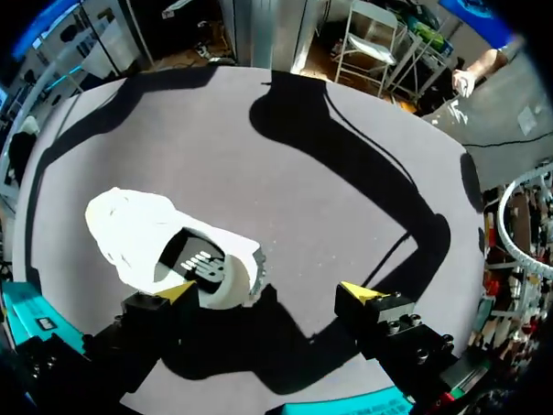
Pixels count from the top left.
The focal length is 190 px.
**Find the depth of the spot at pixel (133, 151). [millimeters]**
277

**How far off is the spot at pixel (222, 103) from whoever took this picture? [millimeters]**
314

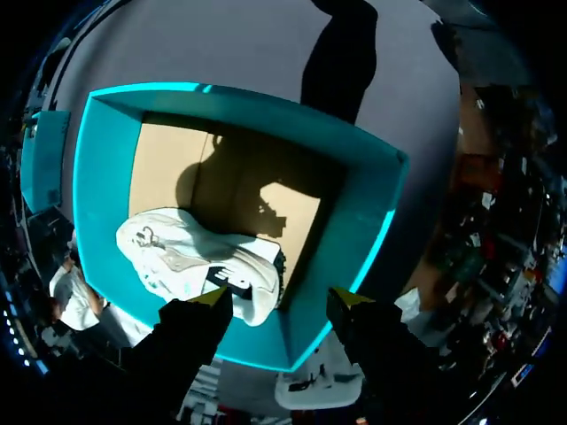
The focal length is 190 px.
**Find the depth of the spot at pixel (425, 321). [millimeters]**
1385

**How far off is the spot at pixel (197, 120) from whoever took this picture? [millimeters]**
238

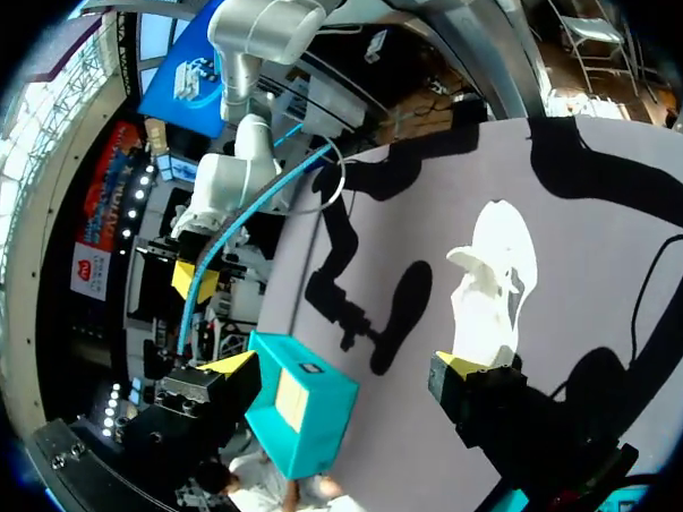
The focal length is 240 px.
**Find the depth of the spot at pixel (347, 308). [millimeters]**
602

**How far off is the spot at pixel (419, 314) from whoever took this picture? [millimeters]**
441

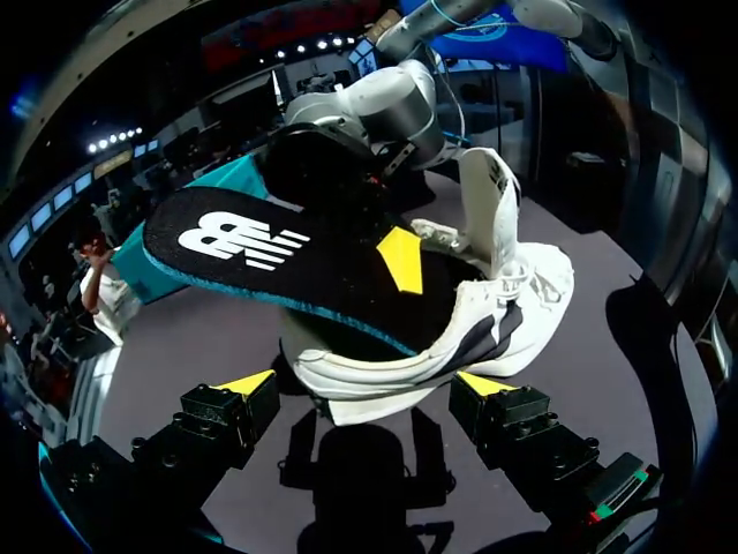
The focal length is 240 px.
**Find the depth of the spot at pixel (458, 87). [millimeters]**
2632

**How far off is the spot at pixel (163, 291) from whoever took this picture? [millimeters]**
377

